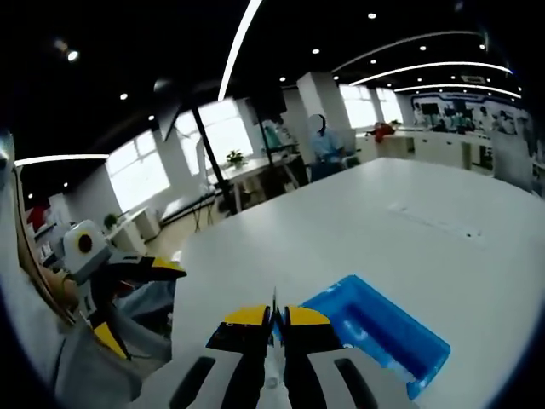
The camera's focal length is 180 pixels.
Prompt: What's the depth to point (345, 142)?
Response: Relative to the camera, point (345, 142) sits at a depth of 198.4 cm.

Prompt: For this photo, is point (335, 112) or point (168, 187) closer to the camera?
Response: The nearer to the camera, of point (335, 112) and point (168, 187), is point (335, 112).

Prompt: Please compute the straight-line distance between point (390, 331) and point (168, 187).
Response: Point (390, 331) and point (168, 187) are 462.8 cm apart.

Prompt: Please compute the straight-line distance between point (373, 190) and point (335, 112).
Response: Point (373, 190) and point (335, 112) sit about 357.2 cm from each other.

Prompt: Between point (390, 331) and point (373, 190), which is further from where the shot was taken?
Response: Seen from the camera, of point (373, 190) and point (390, 331) the further one is point (373, 190).

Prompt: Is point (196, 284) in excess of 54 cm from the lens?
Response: No

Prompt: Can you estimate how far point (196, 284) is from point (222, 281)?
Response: Measured in 3D, the distance from point (222, 281) to point (196, 284) is 7.4 cm.

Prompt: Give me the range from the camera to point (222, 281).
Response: The camera is separated from point (222, 281) by 36.1 cm.

